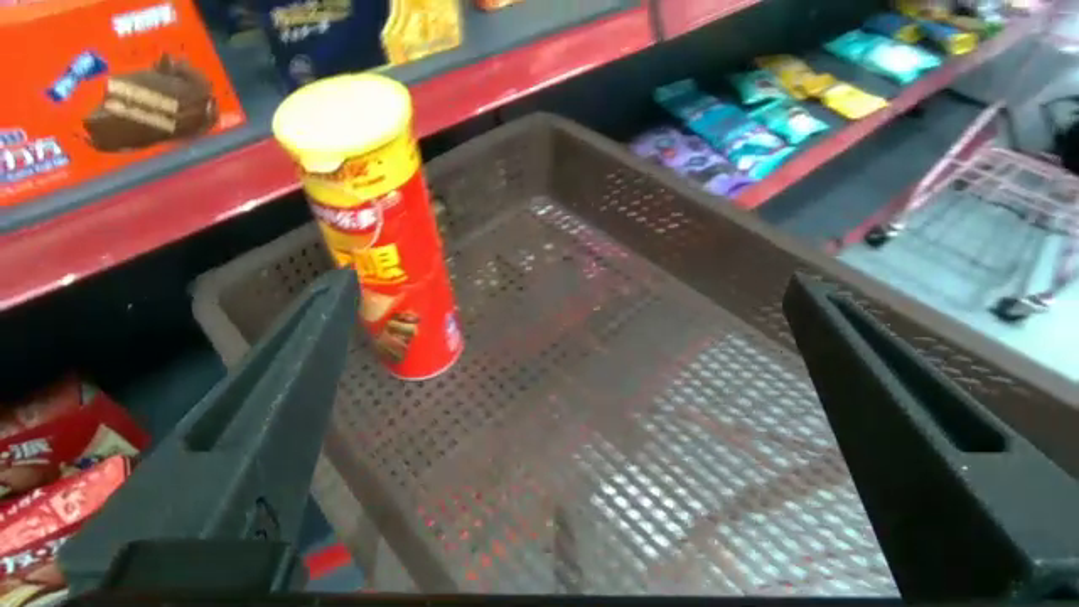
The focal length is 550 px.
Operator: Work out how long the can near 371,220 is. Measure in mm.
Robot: about 223 millimetres
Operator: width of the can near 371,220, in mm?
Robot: about 70 millimetres
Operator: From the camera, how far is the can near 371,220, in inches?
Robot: about 12.7 inches
